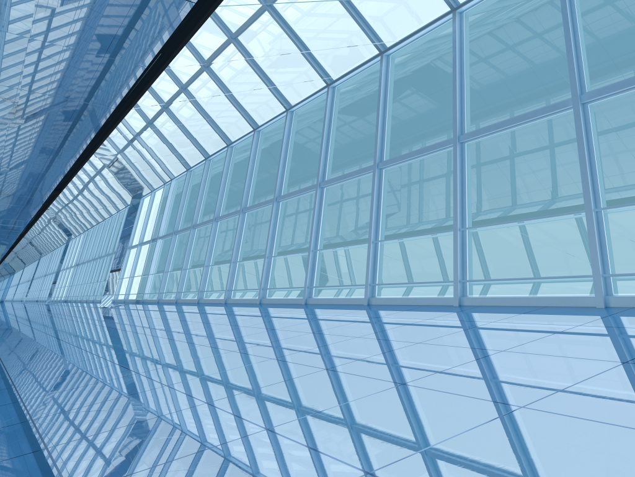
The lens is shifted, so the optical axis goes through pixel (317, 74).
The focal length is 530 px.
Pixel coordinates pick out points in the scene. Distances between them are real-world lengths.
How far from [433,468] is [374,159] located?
7393 millimetres

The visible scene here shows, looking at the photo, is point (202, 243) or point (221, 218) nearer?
point (221, 218)

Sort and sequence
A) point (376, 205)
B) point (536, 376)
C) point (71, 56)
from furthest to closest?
point (376, 205) > point (71, 56) > point (536, 376)

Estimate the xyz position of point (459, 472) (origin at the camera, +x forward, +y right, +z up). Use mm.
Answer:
(2089, 564, -1582)

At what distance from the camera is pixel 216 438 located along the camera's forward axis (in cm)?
292

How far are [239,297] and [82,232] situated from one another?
42.7ft

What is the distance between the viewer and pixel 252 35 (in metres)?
7.03

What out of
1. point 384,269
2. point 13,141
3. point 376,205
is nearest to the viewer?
point 376,205

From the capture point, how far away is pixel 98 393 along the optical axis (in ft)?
14.9

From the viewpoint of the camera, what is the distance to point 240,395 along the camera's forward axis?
3777mm

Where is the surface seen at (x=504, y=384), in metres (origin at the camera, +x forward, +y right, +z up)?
(3.18, 1.13, -1.87)

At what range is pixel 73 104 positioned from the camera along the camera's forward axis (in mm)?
8589

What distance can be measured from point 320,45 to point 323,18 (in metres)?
1.37

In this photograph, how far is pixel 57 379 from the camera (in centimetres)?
550

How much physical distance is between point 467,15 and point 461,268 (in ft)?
177

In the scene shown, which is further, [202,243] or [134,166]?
[202,243]

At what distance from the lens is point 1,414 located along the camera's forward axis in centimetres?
425

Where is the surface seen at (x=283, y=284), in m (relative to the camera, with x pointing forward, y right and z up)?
(33.95, -2.19, -13.57)

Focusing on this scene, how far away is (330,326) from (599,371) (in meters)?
4.02

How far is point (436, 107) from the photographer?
52892 millimetres

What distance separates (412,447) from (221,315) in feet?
28.1

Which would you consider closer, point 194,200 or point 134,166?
point 134,166

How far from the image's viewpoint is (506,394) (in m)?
2.98
